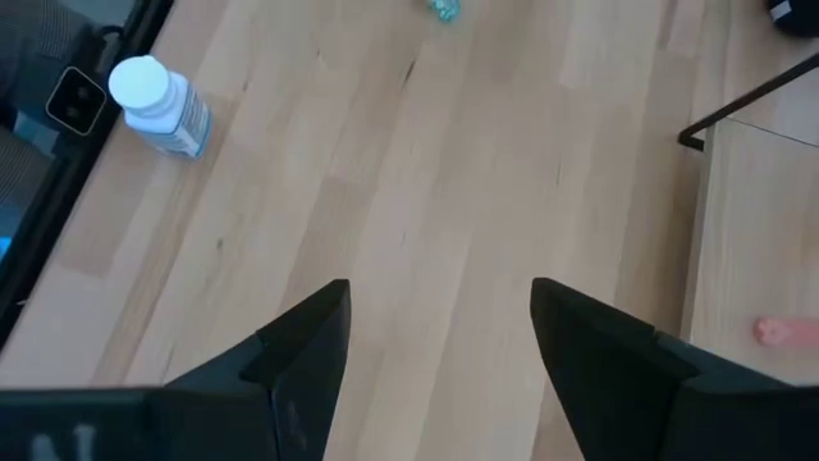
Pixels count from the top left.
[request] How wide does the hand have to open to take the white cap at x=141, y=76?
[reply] 4.1 cm, roughly.
